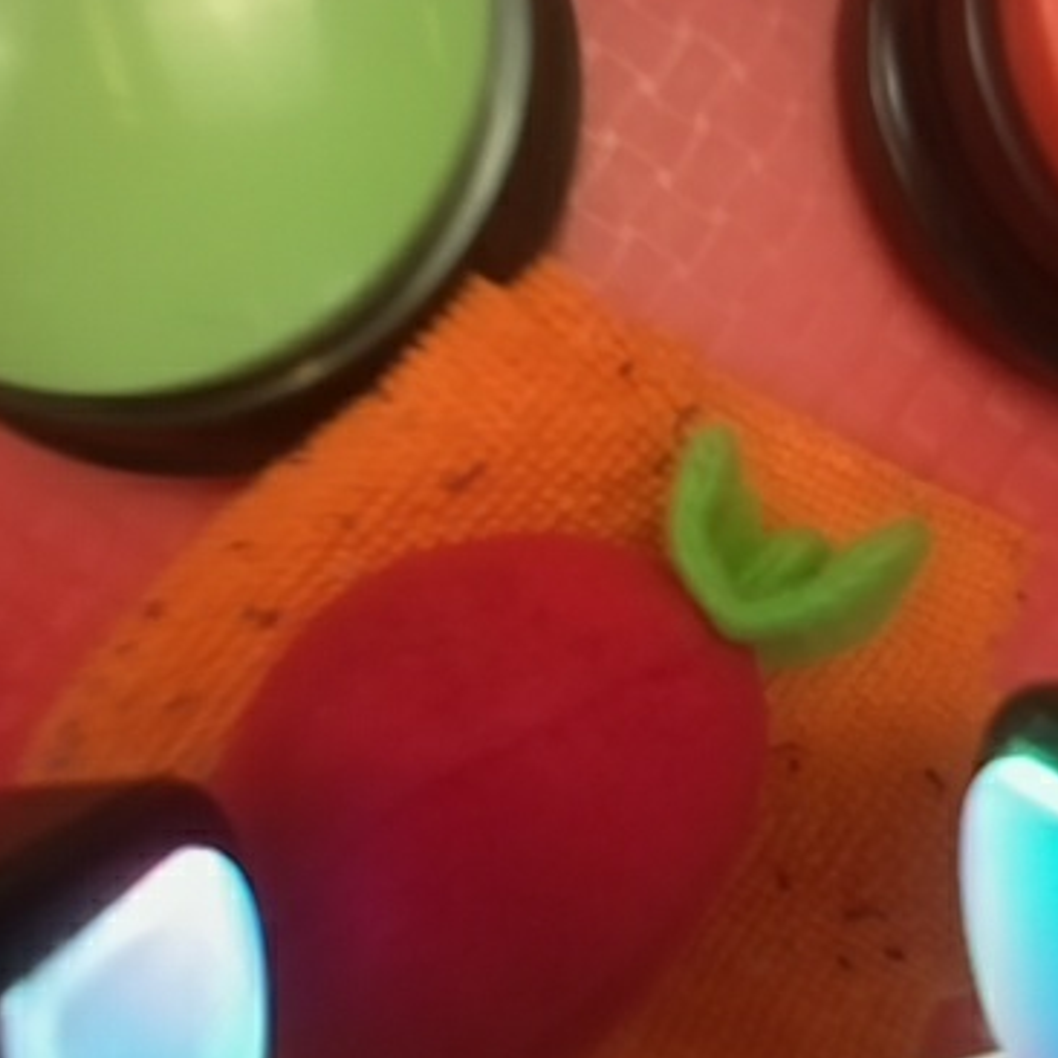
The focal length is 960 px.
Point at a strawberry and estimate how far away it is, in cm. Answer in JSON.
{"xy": [504, 805], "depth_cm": 7.1}
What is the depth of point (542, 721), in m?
0.072
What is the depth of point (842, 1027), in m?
0.101
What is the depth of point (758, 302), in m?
0.120
